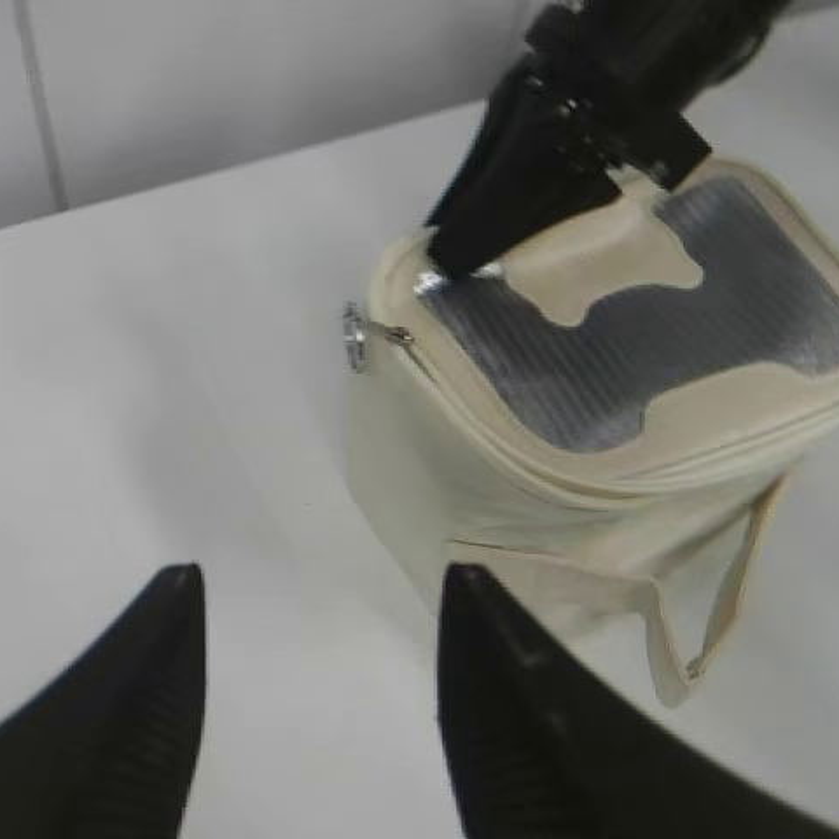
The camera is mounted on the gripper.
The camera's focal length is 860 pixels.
Q1. How far ahead of your fingertips is the bag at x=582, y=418, counting only the way the gripper faces?
A1. 17.6cm

Q2. Can you see if the bag is left of the fingertips? True or false?
A2. false

